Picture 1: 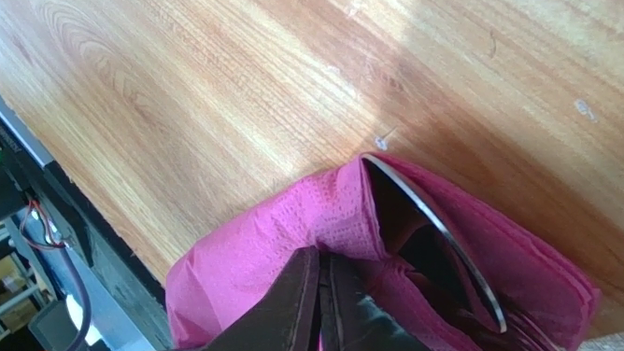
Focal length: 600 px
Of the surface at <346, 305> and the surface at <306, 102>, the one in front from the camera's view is the surface at <346, 305>.
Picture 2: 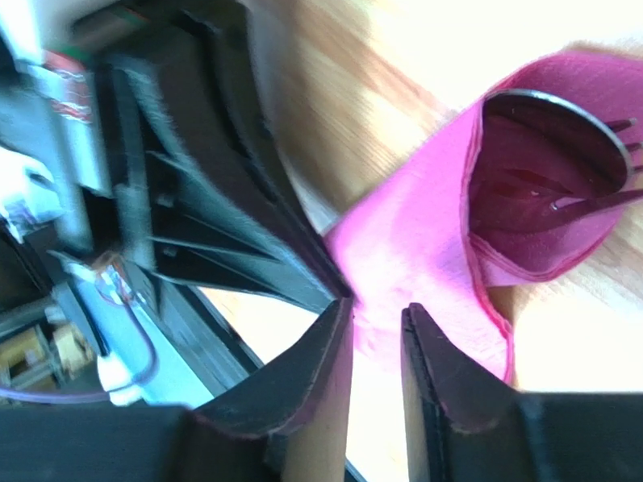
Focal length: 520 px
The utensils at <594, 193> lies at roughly 12.7 centimetres from the camera.
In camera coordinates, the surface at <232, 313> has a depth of 38.6 centimetres.
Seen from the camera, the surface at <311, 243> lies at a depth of 19.8 centimetres.
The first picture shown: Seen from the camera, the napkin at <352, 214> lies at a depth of 12.5 centimetres.
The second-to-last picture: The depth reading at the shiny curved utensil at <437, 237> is 11.5 centimetres.
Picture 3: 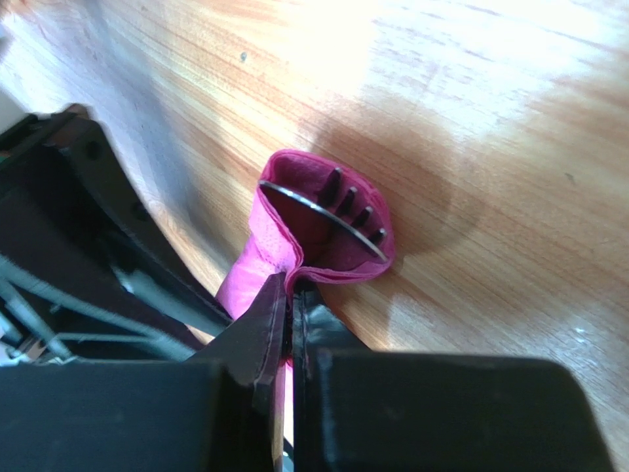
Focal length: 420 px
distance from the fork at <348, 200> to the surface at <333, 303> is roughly 5.6 centimetres
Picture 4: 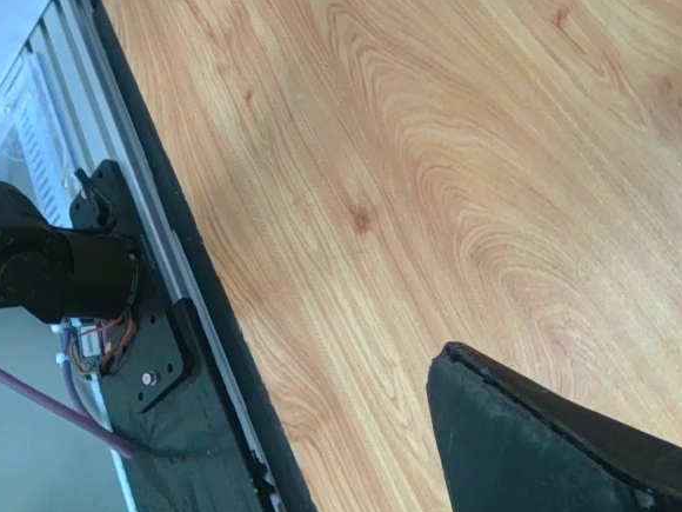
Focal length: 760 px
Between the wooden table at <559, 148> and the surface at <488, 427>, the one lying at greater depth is the wooden table at <559, 148>.
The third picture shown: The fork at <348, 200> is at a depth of 11.1 centimetres.
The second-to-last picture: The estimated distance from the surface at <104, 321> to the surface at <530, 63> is 16.3 centimetres.
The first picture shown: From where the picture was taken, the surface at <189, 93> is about 17.5 centimetres away.
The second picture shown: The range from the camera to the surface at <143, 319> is 59.3 centimetres.
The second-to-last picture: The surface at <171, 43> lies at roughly 13.9 centimetres from the camera.
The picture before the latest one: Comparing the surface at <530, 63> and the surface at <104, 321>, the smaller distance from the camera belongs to the surface at <530, 63>.
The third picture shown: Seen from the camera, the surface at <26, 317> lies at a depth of 15.6 centimetres.
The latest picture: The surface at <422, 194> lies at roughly 41.4 centimetres from the camera.
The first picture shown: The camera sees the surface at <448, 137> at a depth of 10.2 centimetres.
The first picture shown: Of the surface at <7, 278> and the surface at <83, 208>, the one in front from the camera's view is the surface at <83, 208>.
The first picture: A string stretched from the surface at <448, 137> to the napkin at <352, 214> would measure 3.1 centimetres.
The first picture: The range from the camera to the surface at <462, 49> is 8.9 centimetres.
